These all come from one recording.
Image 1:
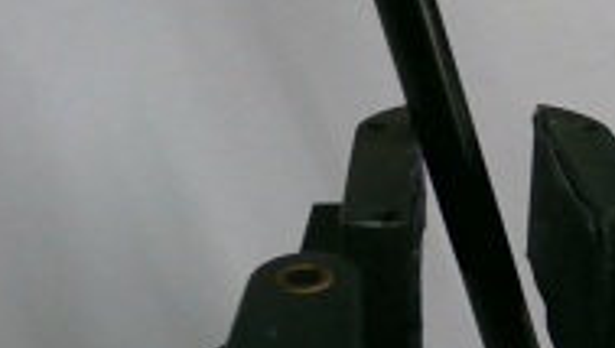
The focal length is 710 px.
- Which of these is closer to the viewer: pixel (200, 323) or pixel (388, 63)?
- I'd say pixel (200, 323).
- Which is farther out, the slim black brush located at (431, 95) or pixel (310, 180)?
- Pixel (310, 180) is farther.
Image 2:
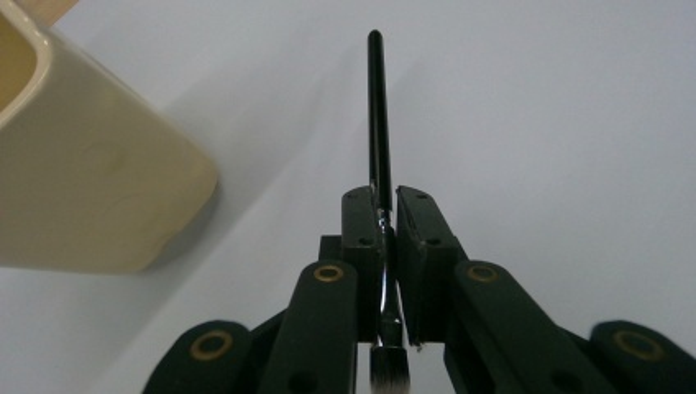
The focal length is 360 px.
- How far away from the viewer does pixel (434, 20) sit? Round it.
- Close to 22 centimetres.
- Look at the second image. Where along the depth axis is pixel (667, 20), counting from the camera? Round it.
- Roughly 20 centimetres.
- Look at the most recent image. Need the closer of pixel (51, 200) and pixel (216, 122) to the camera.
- That would be pixel (51, 200).
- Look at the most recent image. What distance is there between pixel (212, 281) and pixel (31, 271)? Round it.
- Estimated: 11 centimetres.
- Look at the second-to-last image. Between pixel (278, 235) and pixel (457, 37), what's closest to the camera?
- Pixel (278, 235) is nearer.
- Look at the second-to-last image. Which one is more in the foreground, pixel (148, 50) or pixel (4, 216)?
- Pixel (4, 216) is the nearer one.
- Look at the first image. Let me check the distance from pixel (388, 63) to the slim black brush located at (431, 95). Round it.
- Just about 14 centimetres.
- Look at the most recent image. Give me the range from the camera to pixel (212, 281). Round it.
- 19 centimetres, roughly.
